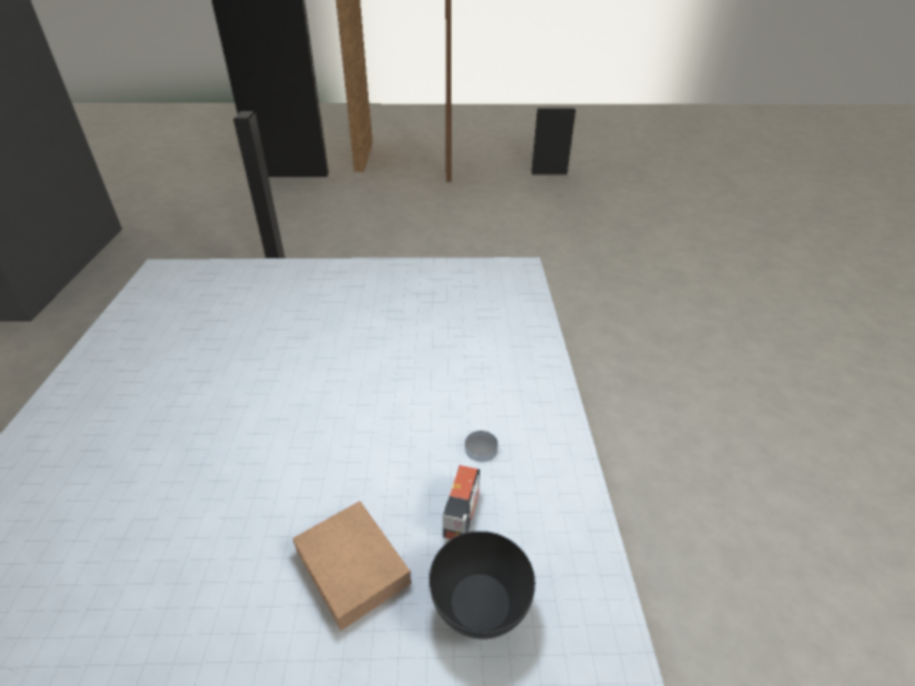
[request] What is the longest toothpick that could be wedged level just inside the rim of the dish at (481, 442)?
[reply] about 5.2 centimeters
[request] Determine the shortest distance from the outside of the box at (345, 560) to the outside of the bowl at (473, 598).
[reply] about 3.4 centimeters
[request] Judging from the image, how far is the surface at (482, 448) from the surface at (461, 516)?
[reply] about 17.3 centimeters
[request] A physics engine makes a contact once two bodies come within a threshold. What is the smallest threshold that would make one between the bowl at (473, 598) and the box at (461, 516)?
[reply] about 2.6 centimeters
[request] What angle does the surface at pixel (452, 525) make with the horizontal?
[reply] about 89 deg
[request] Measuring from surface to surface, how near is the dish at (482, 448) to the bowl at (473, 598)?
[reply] about 16.9 centimeters
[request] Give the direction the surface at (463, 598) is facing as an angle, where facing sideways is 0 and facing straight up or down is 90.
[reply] about 90 deg
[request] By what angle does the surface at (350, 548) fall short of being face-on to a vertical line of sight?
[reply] about 0 deg
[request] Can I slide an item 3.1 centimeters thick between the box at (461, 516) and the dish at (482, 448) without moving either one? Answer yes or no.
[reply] yes
